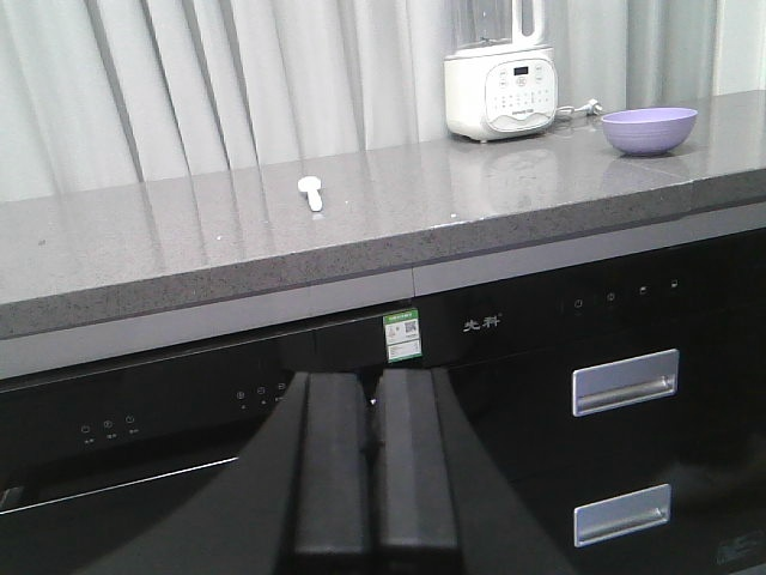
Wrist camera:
Can u tell how long the drawer handle located at <618, 383> is
(in millimetres) Digits only.
161

please estimate depth for the drawer handle located at <618, 383>
(in millimetres) Digits only.
840

Please report the distance between the lens and the lilac bowl located at <650, 131>. (in millimetres) Digits only.
861

